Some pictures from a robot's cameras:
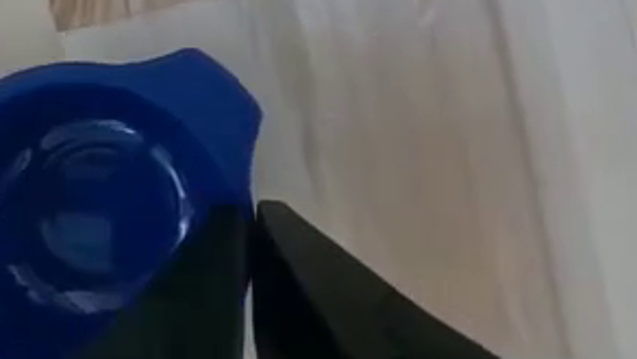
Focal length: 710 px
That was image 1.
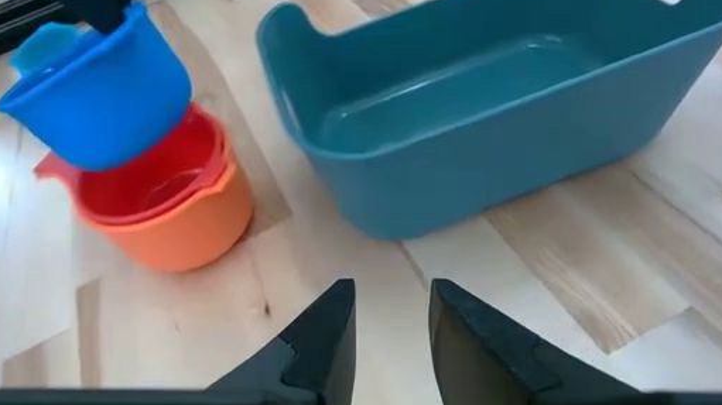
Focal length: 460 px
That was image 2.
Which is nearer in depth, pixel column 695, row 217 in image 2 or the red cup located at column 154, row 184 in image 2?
Pixel column 695, row 217 in image 2 is closer.

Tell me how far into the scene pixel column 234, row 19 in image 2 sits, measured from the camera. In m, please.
Somewhere near 0.434 meters.

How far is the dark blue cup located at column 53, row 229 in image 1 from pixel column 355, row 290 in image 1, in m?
roughly 0.064 meters

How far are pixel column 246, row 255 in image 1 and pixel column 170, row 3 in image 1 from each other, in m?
My estimate is 0.057 meters.

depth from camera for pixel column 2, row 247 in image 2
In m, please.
0.294 meters, roughly.

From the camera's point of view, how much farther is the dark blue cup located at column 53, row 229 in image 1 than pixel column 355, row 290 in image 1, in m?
That's about 0.040 meters.

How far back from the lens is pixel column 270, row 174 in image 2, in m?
Close to 0.289 meters.

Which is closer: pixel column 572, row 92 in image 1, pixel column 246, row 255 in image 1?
Pixel column 246, row 255 in image 1 is nearer.

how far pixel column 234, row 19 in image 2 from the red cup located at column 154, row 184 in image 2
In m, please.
Around 0.236 meters, point to point.

